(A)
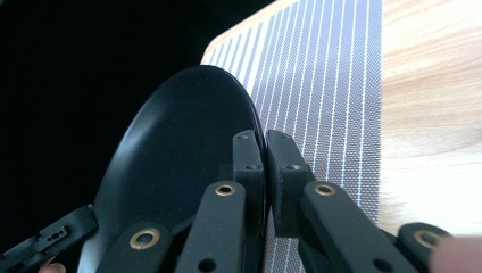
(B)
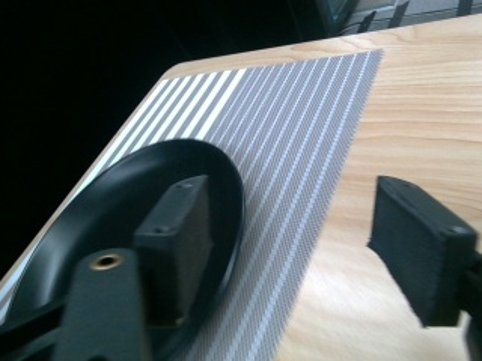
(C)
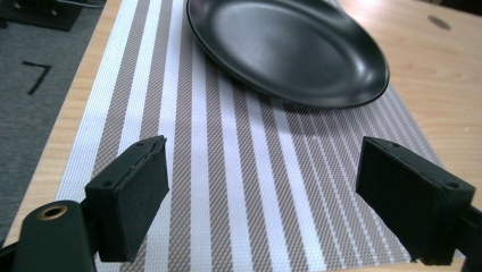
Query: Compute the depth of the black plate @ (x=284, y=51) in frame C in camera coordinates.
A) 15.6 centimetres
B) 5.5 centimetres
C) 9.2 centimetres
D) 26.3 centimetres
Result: D)
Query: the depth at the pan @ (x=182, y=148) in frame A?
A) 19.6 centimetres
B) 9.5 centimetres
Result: A)
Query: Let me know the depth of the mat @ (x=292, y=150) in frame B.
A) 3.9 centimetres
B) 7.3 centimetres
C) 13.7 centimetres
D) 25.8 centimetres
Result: D)
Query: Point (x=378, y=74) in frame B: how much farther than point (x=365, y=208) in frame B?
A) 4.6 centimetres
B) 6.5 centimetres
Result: B)
